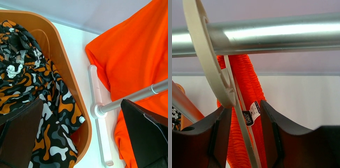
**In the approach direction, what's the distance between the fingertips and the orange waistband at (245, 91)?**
About 4.9 cm along the axis.

